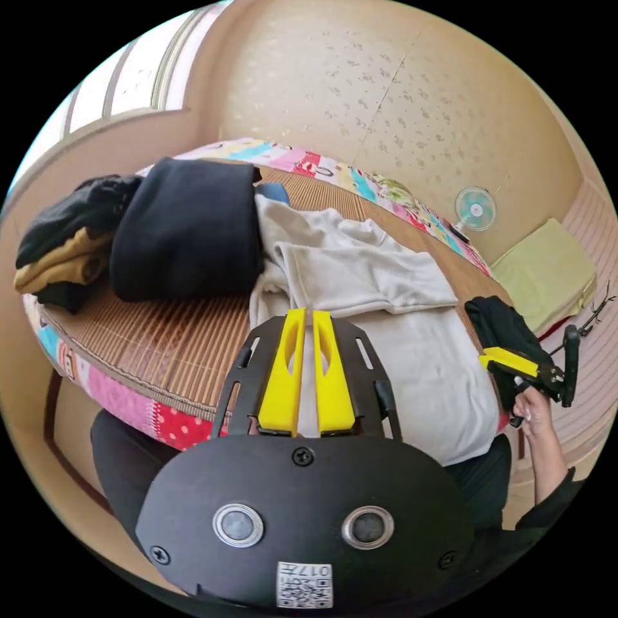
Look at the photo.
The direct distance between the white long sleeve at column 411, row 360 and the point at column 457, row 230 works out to 152.5 cm.
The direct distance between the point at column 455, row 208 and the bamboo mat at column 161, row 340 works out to 183.3 cm.
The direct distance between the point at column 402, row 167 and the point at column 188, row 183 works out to 156.6 cm.
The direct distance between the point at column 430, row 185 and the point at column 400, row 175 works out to 27.6 cm.
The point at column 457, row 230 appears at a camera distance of 110.3 cm.
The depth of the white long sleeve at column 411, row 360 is 27.2 cm.
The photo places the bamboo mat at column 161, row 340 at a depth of 18.1 cm.
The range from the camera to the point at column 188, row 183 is 19.0 cm.
